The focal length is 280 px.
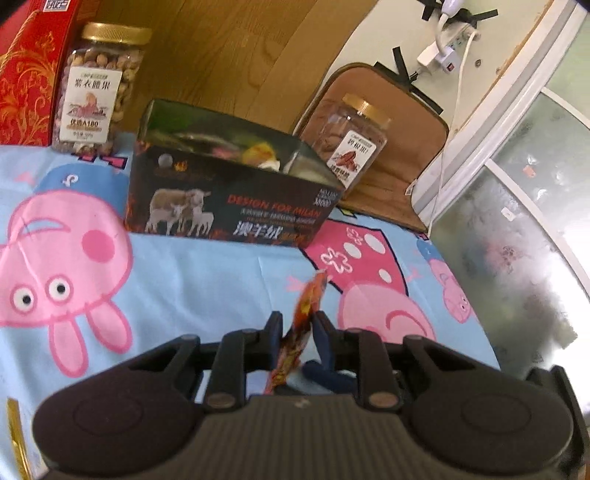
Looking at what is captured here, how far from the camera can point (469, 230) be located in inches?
23.00

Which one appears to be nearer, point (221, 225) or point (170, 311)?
point (170, 311)

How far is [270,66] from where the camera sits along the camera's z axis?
362mm

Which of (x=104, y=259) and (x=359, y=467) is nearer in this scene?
(x=359, y=467)

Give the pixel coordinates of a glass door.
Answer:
(516, 240)

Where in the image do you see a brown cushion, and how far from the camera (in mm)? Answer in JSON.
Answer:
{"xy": [398, 147], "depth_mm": 557}

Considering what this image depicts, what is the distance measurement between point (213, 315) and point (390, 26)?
0.522 metres

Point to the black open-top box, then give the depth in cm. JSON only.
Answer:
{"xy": [229, 206], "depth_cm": 22.6}

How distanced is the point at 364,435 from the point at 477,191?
2.285 feet

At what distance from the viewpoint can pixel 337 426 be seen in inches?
2.01

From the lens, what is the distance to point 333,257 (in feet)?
1.082

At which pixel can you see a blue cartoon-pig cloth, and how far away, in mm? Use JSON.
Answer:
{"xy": [184, 280], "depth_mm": 202}

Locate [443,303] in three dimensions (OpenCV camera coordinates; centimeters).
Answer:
(23.4, 8.3, 40.8)

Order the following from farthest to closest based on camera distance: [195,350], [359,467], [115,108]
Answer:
[115,108]
[195,350]
[359,467]

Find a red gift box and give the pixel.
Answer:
(26, 81)

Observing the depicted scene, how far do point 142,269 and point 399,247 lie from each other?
1.309 feet

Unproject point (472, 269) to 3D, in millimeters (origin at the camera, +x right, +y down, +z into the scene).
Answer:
(412, 39, 570)

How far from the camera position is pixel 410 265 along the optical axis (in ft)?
1.415

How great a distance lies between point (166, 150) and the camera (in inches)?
6.56

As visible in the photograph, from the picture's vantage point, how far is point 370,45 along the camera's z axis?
1.213 ft

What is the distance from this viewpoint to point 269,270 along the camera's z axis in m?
0.260

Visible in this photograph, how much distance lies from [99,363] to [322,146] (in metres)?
0.405
